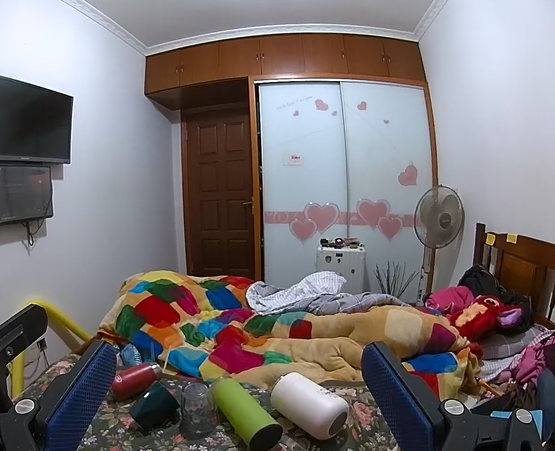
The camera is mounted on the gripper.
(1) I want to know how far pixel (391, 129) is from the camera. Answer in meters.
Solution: It's about 2.279 m away.
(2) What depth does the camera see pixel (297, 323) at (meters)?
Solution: Depth: 1.011 m.
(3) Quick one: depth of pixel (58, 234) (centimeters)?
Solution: About 139.1 cm.
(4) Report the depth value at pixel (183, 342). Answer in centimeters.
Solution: It's 91.6 cm away.
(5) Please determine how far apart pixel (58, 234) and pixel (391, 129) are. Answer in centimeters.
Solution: About 258.6 cm.
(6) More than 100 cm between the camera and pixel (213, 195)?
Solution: Yes
